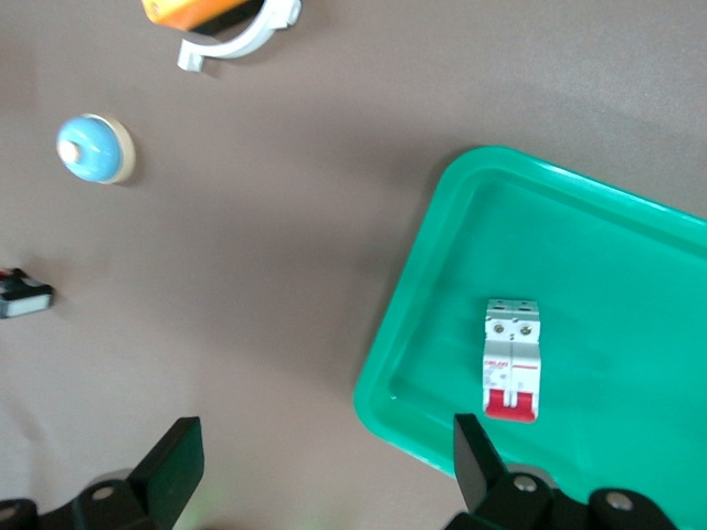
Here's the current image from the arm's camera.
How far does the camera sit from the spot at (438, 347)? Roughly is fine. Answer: 36 cm.
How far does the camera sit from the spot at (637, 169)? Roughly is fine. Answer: 28 cm.
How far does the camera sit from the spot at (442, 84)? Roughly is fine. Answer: 30 cm.
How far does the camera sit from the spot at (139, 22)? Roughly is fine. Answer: 36 cm.
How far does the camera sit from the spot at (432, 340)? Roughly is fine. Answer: 36 cm.
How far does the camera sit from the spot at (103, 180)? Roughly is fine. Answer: 40 cm.
